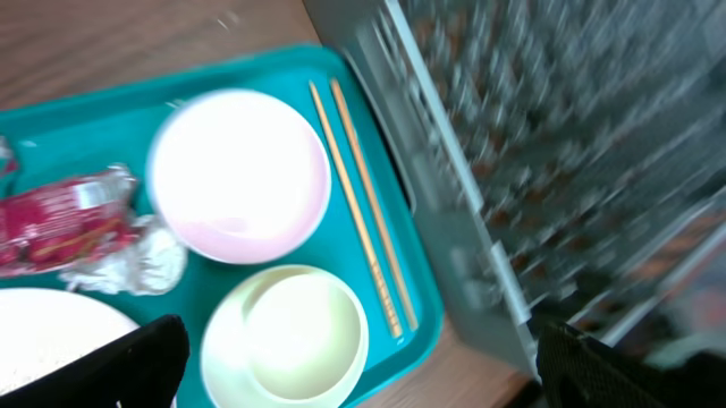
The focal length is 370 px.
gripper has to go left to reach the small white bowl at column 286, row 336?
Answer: Yep
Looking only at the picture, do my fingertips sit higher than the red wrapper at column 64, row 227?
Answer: Nope
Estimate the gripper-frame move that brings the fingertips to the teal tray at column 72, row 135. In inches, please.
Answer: 8.1 in left; 0.1 in up; 7.1 in forward
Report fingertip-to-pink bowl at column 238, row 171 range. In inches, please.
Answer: 8.4 in
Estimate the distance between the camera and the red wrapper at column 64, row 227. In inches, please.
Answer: 9.5 in
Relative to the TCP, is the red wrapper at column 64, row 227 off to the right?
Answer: Nope
